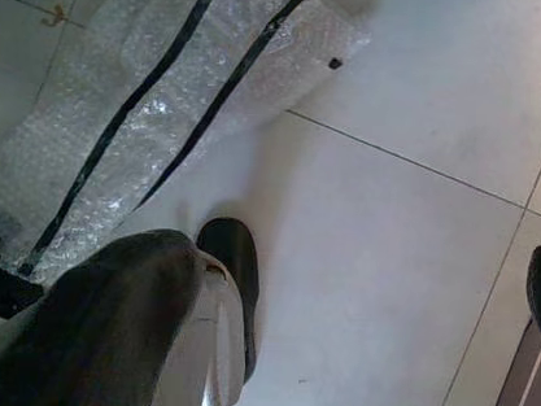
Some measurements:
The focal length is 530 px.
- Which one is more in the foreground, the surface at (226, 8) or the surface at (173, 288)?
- The surface at (173, 288)
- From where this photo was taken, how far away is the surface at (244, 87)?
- 23 inches
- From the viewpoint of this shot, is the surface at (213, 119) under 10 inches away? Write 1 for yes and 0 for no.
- 0
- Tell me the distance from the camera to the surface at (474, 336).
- 25 inches
